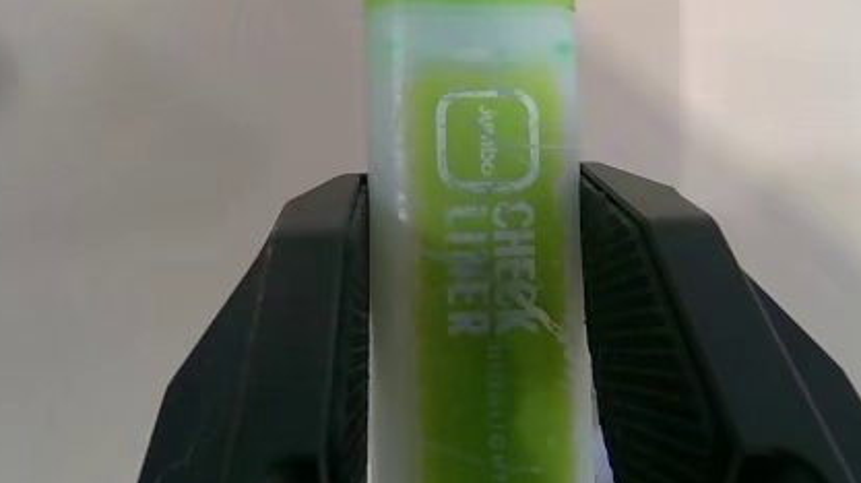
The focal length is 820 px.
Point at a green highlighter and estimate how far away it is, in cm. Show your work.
Pixel: (482, 426)
Edges: (371, 184), (577, 178)
Size in pixels = sqrt((577 - 371)**2 + (184 - 178)**2) = 206 px
Actual size ~ 2.3 cm
Distance from the camera = focal length * actual size / size in pixels = 820 * 2.3 / 206 = 9.2 cm
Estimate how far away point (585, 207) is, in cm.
8.8
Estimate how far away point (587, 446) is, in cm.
8.8
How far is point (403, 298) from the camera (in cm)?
8.6
